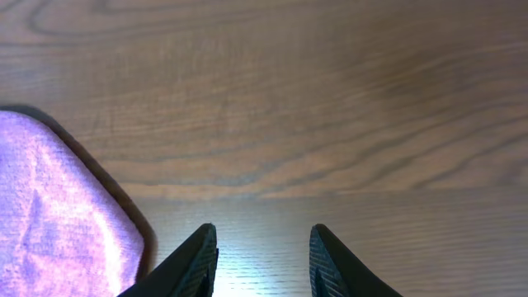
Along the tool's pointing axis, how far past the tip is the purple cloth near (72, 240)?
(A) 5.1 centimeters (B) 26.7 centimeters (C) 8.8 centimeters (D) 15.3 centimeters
D
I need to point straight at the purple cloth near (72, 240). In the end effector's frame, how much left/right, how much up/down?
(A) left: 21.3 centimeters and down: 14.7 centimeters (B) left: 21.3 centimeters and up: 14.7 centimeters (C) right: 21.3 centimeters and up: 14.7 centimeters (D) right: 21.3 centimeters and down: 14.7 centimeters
A
